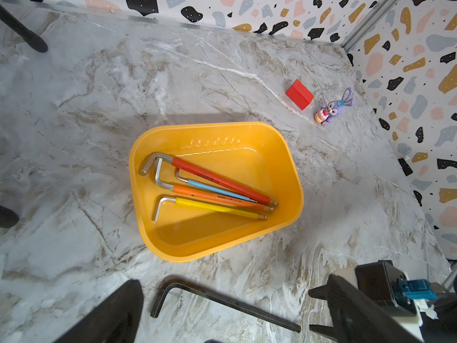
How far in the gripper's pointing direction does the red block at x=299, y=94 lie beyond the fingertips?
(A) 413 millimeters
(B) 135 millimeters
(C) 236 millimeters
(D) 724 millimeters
A
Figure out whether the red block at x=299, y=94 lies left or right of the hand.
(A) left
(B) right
B
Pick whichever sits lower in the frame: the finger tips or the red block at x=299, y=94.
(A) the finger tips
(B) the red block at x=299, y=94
A
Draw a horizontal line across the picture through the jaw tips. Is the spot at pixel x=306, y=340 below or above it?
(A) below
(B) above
A
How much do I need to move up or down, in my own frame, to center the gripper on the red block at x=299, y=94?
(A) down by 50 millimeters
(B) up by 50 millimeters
B
